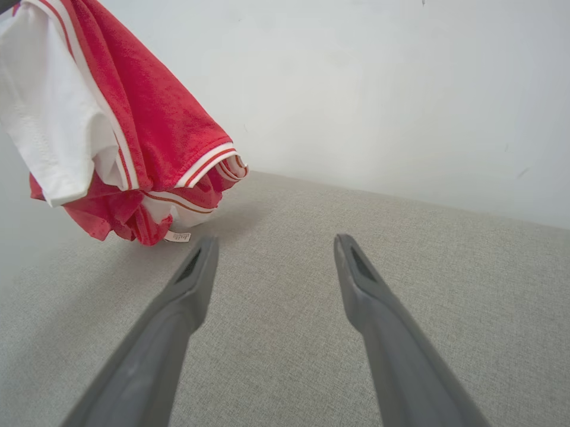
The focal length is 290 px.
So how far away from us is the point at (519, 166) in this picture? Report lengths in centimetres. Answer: 42.9 centimetres
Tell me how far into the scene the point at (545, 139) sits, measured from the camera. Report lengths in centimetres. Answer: 39.4 centimetres
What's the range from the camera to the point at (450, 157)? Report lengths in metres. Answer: 0.478 metres
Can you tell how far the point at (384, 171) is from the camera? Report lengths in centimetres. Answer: 55.9 centimetres
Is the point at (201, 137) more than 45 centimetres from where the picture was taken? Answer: No
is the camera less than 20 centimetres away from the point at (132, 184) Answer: No
